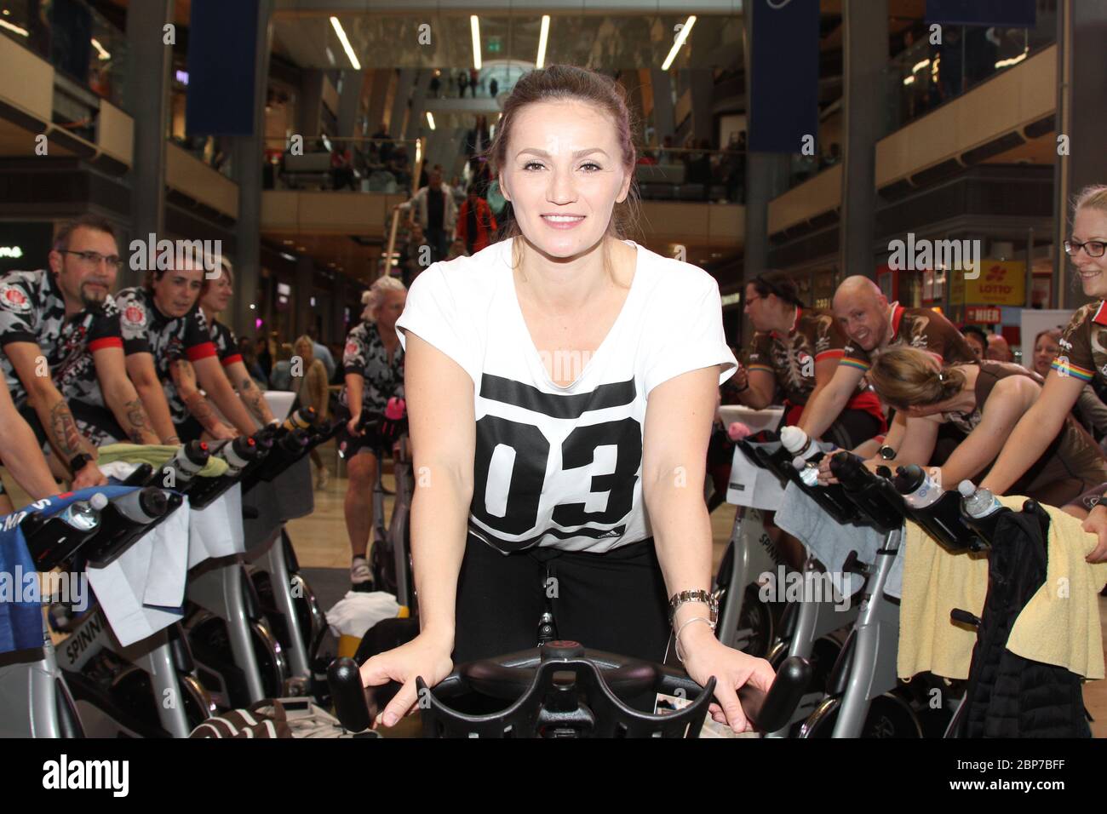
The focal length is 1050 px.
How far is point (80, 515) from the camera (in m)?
1.988
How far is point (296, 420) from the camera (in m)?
3.447
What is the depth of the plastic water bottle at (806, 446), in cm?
289.5
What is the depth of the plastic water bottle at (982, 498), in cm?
209.0
